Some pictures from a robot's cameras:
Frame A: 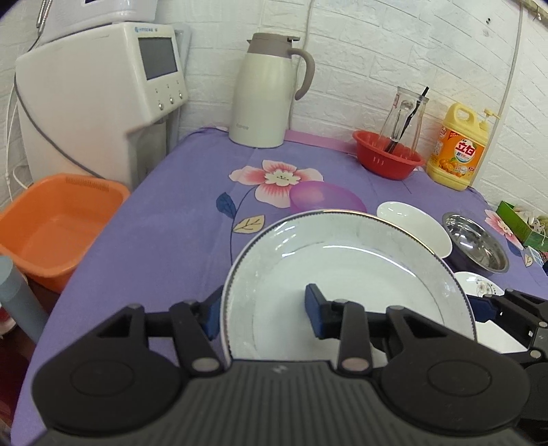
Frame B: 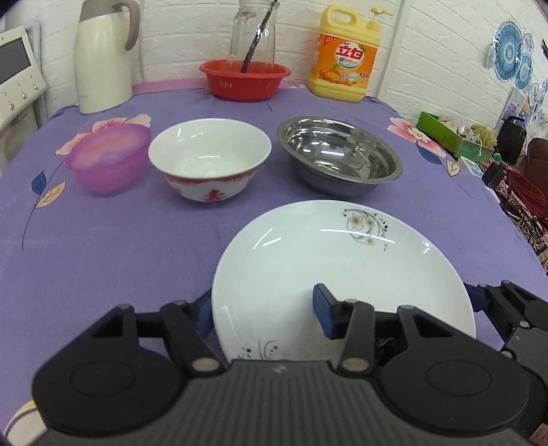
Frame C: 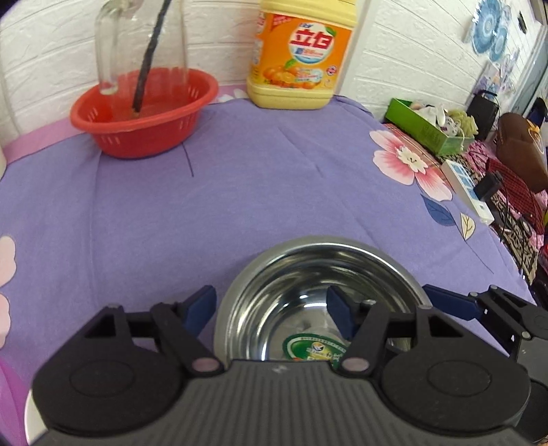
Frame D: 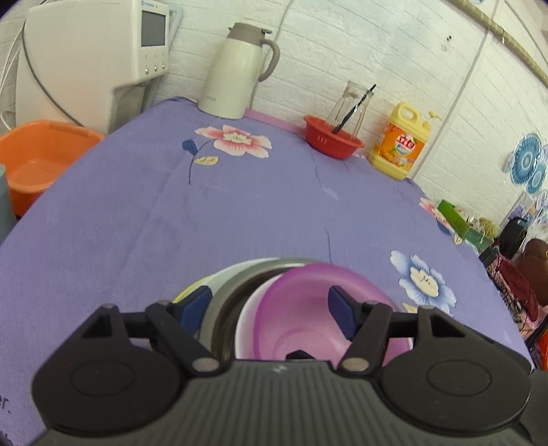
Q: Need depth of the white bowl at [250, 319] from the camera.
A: 11.6cm
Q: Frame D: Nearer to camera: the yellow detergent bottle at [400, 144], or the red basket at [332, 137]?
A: the red basket
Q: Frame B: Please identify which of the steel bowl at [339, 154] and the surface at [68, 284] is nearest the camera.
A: the surface at [68, 284]
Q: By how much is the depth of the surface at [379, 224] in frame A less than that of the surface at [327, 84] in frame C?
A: 17.5cm
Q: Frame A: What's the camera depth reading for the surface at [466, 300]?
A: 14.2cm
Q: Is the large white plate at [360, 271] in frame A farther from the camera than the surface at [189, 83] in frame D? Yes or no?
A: no
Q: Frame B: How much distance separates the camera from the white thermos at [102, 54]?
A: 30.3cm
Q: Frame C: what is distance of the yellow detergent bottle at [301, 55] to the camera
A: 30.2cm
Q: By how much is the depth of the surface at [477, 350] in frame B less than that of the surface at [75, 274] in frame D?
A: 10.2cm
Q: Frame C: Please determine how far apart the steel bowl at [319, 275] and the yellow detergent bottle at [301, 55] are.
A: 30.6cm
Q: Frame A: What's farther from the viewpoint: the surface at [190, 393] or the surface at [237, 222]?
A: the surface at [237, 222]
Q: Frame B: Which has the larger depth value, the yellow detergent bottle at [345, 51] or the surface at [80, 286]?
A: the yellow detergent bottle at [345, 51]
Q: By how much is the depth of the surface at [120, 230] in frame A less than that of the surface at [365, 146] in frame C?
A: 9.0cm
